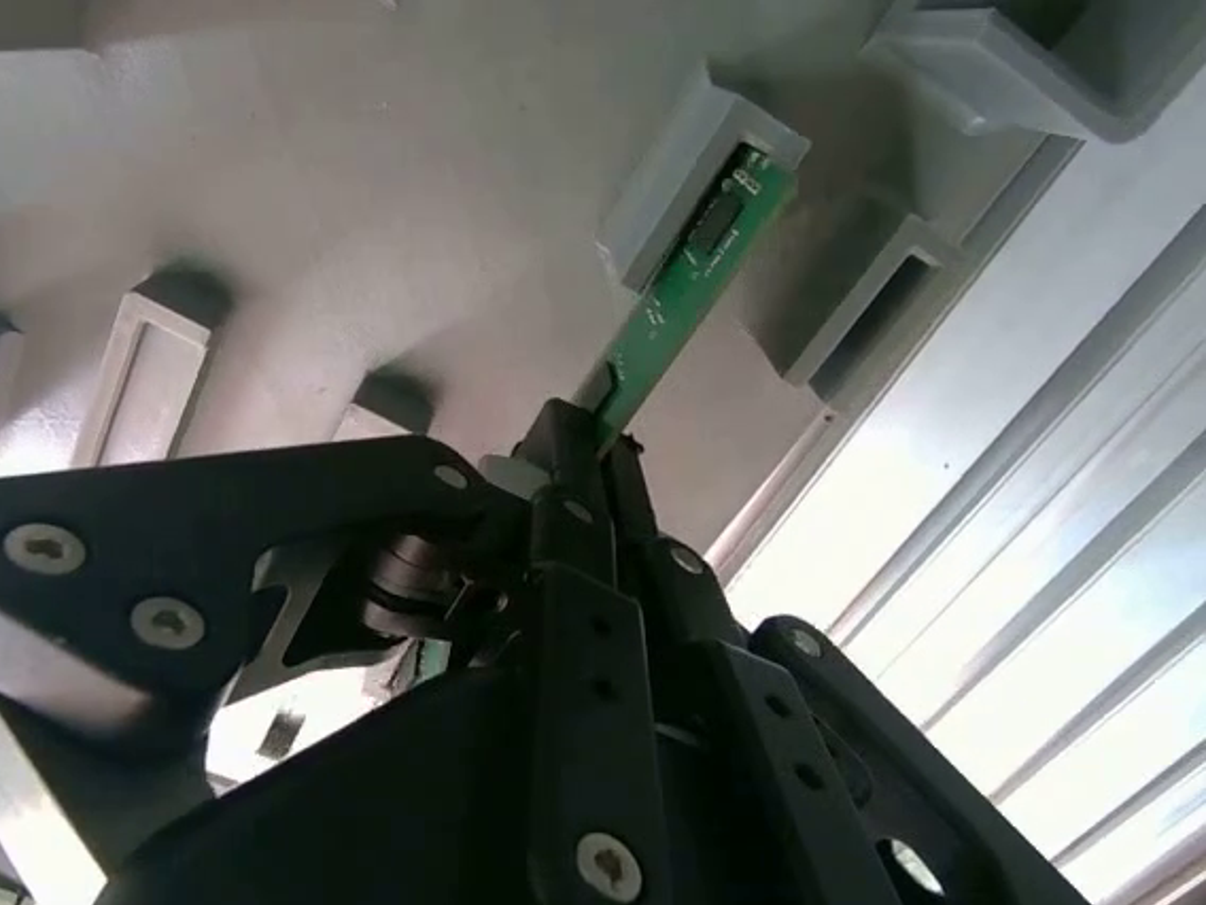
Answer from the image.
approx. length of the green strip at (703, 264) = 52 millimeters
